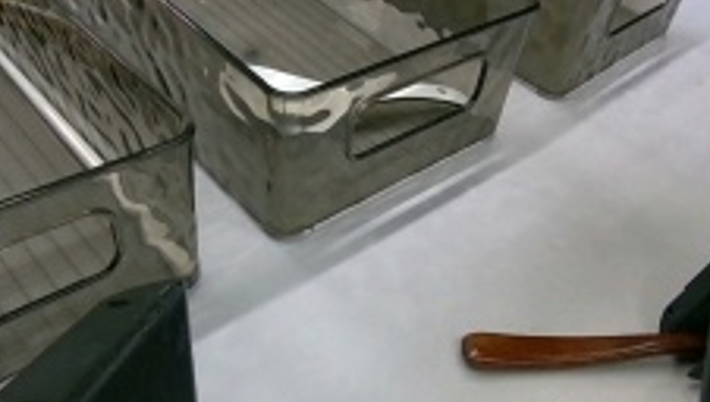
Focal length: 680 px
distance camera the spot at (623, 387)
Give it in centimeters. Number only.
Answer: 26.2
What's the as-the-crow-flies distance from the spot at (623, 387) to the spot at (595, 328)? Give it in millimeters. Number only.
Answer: 30
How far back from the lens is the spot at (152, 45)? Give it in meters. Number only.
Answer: 0.319
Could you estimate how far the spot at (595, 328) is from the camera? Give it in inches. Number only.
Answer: 11.2
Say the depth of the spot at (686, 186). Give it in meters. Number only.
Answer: 0.362
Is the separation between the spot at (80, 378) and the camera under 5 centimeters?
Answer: no
